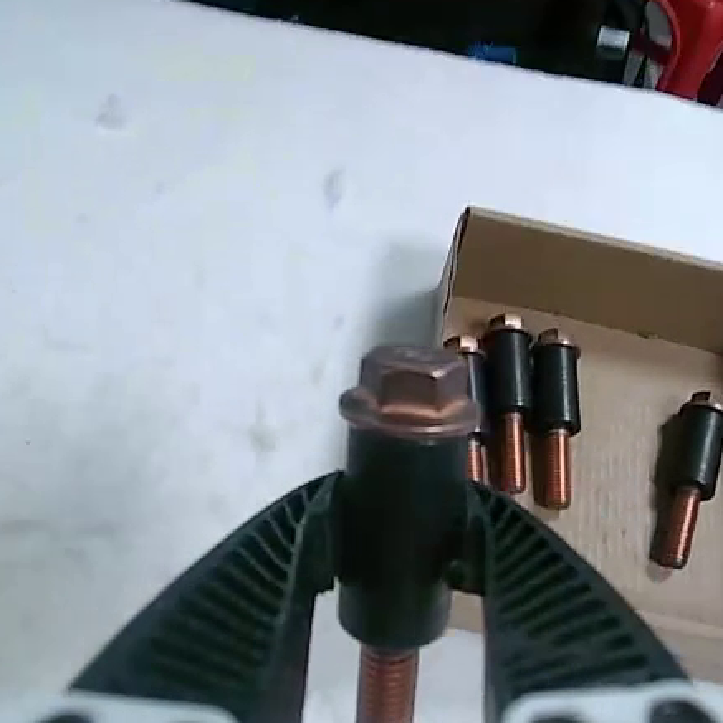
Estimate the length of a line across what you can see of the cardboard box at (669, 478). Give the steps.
Real size ≈ 15.9 cm
Opposite edges: (626, 244), (706, 678)
Apparent size = √((706 − 626)² + (678 − 244)²) = 441 px
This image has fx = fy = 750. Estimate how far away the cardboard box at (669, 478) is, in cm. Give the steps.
Distance = focal length × real size ÷ apparent size = 750 × 15.9 ÷ 441 = 27.0 cm
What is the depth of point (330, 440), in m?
0.286
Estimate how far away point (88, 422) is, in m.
0.280
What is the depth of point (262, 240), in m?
0.335
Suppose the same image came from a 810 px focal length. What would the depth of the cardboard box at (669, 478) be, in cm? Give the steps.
Distance = focal length × real size ÷ apparent size = 810 × 15.9 ÷ 441 = 29.2 cm
